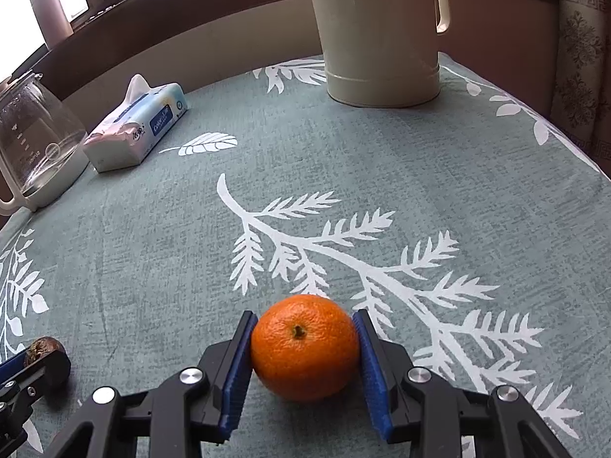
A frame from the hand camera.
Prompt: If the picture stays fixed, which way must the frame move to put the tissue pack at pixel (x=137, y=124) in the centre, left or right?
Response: left

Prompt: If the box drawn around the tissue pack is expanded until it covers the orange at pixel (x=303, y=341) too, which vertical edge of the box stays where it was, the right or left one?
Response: left

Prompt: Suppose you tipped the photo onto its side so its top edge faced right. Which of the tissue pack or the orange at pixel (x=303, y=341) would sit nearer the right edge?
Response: the tissue pack

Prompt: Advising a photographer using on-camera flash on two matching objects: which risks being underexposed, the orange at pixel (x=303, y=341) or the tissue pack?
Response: the tissue pack

